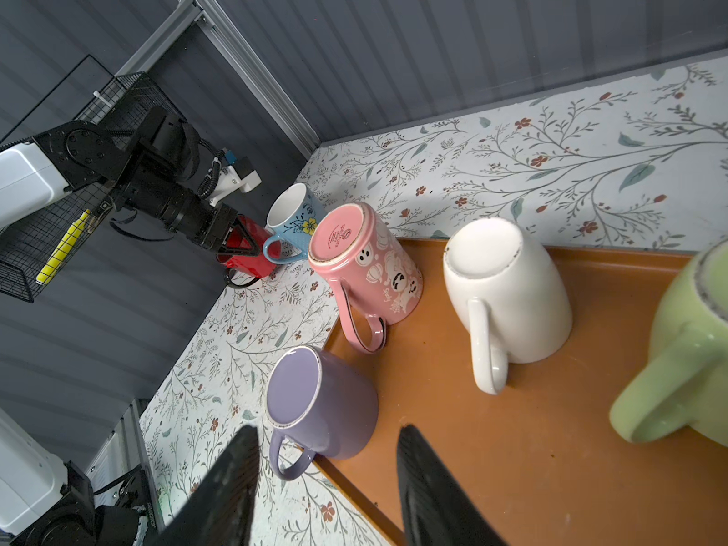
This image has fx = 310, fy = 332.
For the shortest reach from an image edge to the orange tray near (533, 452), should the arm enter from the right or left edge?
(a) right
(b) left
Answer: a
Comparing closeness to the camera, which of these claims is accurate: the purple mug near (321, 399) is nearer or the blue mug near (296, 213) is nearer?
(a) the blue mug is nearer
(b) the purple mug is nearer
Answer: b
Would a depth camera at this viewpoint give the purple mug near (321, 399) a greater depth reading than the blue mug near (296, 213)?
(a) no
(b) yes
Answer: a
